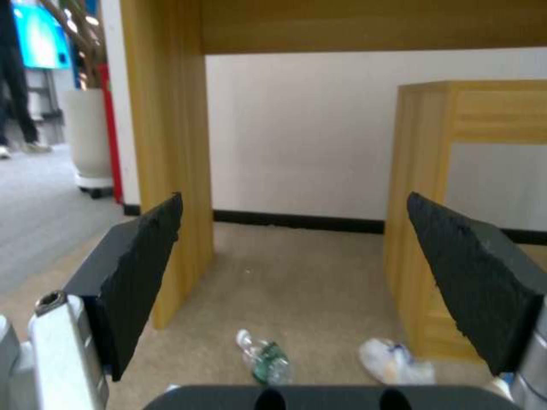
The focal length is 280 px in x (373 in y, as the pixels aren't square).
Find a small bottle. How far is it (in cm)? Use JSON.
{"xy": [265, 357], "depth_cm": 59.1}
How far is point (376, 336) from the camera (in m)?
0.709
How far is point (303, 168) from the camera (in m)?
1.226
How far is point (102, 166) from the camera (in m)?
1.655
